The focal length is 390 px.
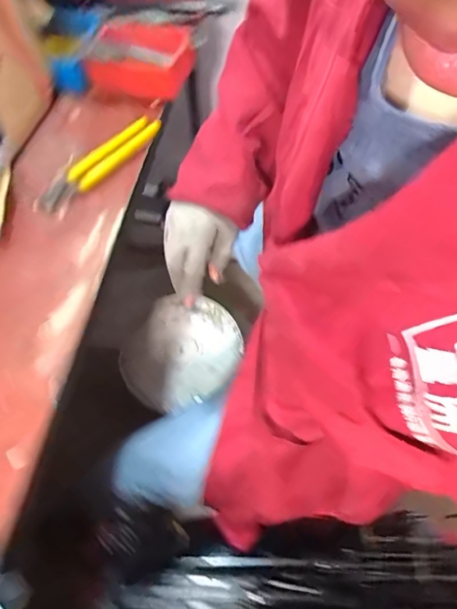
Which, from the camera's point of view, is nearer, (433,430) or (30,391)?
(433,430)

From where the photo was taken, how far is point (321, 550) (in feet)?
1.771

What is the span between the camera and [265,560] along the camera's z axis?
21.04 inches

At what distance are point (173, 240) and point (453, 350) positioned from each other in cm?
30.1

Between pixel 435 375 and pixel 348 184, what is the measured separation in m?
0.133

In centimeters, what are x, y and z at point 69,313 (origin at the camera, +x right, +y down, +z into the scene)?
(-17.9, 1.0, 43.9)

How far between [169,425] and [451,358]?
456 mm

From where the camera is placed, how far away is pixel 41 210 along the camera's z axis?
0.508 m

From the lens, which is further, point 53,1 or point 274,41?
point 53,1

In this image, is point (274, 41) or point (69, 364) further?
point (69, 364)

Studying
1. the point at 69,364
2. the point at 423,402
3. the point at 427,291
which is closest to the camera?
the point at 427,291

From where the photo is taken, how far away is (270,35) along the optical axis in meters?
0.382

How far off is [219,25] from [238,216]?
0.574 meters

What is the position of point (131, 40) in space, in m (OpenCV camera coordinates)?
(-0.150, -0.407, 0.600)

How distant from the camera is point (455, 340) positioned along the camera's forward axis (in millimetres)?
184

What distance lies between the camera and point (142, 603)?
499 mm

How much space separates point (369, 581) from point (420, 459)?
40.3 cm

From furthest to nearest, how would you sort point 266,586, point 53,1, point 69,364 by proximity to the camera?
1. point 53,1
2. point 266,586
3. point 69,364

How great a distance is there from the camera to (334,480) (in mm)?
433

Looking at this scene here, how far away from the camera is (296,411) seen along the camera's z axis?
0.398 metres

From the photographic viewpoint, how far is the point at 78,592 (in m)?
0.777

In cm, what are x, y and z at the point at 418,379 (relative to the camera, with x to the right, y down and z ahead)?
(9.7, 3.8, 19.9)

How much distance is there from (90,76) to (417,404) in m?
0.640
